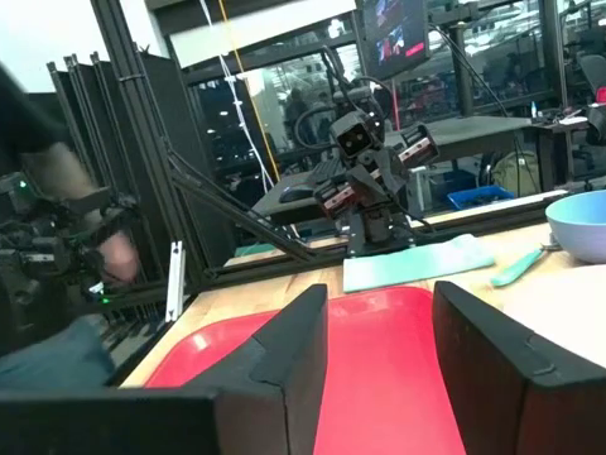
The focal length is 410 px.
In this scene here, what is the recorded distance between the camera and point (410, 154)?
0.574 metres

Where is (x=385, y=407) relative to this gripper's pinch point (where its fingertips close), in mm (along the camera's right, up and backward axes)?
(56, -146, -261)

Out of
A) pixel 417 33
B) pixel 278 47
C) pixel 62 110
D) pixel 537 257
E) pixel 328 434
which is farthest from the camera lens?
pixel 278 47

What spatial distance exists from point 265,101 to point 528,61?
7.472ft

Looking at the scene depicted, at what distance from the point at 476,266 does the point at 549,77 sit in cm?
359.8

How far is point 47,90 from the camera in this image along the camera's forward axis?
268.9cm

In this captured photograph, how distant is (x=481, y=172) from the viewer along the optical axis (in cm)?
340.0

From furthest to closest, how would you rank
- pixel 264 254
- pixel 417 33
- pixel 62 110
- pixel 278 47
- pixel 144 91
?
pixel 278 47 > pixel 62 110 > pixel 417 33 > pixel 264 254 > pixel 144 91

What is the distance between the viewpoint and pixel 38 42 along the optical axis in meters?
2.674

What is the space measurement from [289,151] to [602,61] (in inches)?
105.13

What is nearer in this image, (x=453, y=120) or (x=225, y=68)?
(x=453, y=120)

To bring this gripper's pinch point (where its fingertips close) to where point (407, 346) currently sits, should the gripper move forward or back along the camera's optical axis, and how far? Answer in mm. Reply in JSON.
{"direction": "forward", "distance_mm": 341}

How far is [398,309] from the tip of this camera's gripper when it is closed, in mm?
444

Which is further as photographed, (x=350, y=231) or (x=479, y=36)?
(x=479, y=36)

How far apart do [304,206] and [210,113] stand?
104.14 inches

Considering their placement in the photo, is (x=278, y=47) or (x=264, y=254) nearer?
(x=264, y=254)

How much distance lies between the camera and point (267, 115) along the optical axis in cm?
348.7

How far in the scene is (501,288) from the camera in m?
0.517

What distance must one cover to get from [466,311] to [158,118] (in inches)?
30.34

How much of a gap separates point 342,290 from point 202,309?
0.252 meters

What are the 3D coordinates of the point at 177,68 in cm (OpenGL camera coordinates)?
(-93.1, 118.5, -315.1)

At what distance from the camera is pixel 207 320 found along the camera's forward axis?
673 mm

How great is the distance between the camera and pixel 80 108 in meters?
2.545

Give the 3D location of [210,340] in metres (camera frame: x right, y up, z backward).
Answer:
(-0.124, -0.153, -0.567)

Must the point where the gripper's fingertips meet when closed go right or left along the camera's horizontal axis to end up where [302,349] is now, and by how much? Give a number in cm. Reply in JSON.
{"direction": "left", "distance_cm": 2.0}

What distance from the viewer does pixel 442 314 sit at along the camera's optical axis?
0.091 m

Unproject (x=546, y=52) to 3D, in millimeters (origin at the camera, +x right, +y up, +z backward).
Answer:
(2078, 1499, -3319)
